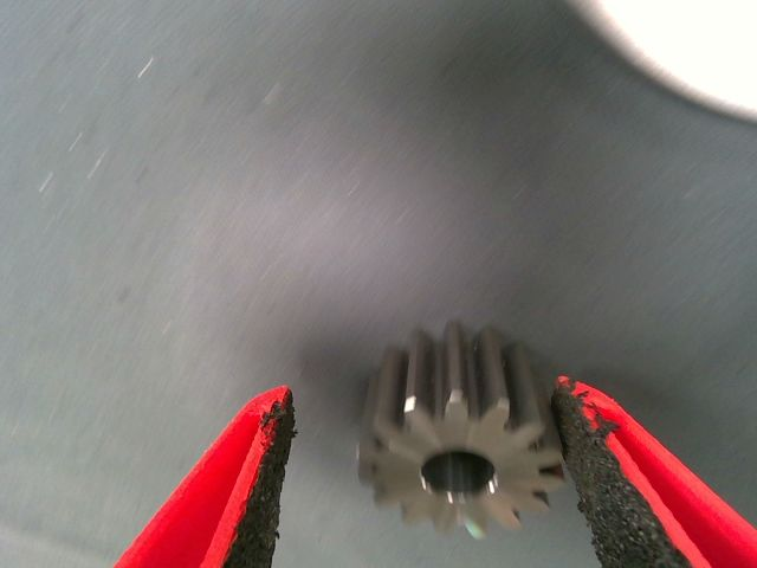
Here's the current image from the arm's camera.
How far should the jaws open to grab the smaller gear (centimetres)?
about 3.7 cm

